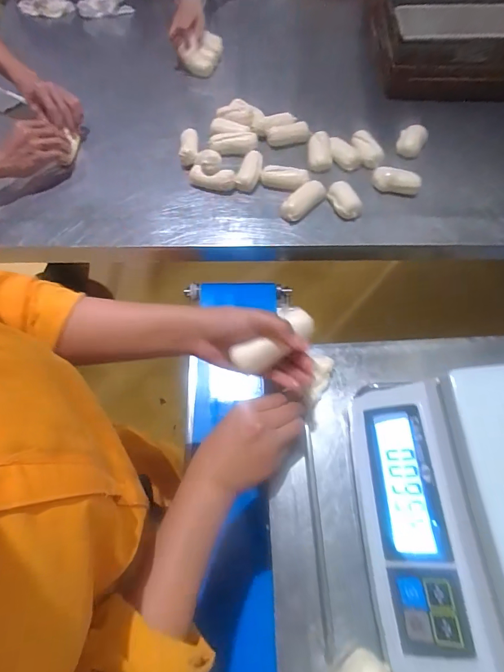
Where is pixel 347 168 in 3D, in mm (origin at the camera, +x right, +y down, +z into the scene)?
(184, -323, 709)

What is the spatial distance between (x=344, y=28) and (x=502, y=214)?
0.802 m

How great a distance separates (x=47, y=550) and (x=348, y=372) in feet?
1.192

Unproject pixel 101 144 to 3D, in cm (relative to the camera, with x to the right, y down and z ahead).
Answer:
(-36.3, -46.2, 88.5)

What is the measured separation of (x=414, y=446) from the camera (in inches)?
14.08

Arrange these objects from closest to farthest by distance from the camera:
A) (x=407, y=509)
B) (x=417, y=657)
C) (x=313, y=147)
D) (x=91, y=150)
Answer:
1. (x=417, y=657)
2. (x=407, y=509)
3. (x=313, y=147)
4. (x=91, y=150)

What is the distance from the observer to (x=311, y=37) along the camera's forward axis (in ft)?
3.718

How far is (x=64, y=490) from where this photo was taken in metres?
0.209

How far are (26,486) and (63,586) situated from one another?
57 mm

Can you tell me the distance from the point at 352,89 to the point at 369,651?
4.240 ft

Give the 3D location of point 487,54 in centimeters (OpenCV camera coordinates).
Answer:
(48.0, -57.3, 75.0)

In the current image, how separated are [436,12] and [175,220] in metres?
0.729

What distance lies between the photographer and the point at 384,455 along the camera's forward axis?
0.370 m

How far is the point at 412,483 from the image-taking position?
352mm

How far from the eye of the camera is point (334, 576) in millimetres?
362

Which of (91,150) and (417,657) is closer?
(417,657)

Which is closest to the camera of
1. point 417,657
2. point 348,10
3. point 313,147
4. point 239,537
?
point 417,657

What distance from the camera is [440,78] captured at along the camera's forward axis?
0.812 m

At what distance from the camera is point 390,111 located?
0.924m

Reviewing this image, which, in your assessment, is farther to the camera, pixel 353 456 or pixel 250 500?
pixel 250 500

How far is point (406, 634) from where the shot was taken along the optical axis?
302mm

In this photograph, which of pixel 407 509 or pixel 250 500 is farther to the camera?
pixel 250 500

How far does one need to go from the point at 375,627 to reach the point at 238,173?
698 mm
